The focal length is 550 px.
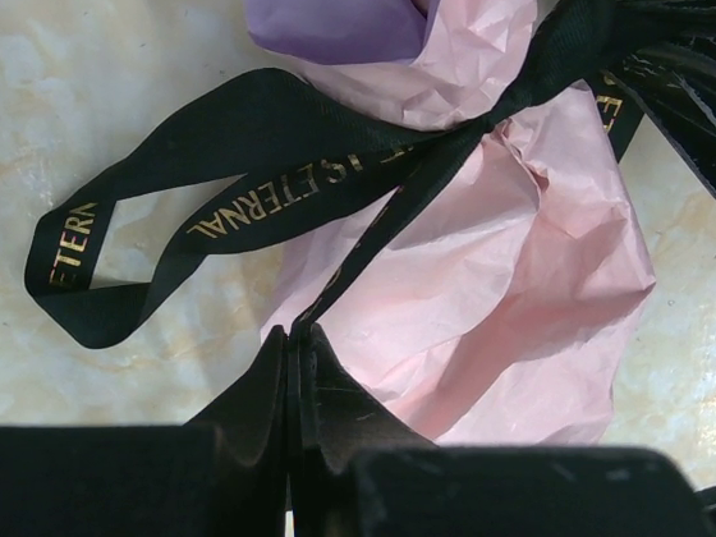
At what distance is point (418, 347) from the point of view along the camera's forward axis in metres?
0.190

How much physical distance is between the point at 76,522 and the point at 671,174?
274mm

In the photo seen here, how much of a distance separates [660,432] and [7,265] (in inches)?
13.06

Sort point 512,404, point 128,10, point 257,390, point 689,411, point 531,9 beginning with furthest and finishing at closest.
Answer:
point 689,411 → point 512,404 → point 128,10 → point 531,9 → point 257,390

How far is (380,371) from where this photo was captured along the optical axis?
0.636 ft

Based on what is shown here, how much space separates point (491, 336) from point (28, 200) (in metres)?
0.179

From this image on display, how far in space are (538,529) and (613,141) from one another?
0.719 feet

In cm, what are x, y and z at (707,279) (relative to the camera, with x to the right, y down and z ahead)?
(16.4, 0.5, 27.9)

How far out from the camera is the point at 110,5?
0.580 feet

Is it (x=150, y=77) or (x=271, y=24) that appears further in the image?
(x=150, y=77)

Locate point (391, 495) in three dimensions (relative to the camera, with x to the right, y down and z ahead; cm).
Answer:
(0.2, 1.3, 3.2)

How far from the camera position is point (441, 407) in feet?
0.696

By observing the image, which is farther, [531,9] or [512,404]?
[512,404]

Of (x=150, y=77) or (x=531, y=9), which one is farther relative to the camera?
(x=150, y=77)

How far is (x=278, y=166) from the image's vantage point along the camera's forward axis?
0.160 metres

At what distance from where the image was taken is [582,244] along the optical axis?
0.609 feet

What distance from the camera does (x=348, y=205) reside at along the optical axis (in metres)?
0.163

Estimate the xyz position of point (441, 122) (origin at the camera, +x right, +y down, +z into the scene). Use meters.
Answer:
(0.020, -0.037, 0.141)

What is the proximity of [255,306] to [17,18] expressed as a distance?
0.446 feet

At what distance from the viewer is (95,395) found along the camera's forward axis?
23.2 cm

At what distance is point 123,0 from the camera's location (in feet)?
0.582

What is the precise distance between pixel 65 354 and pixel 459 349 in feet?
0.529

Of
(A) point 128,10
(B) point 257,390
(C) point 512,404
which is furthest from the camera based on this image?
(C) point 512,404
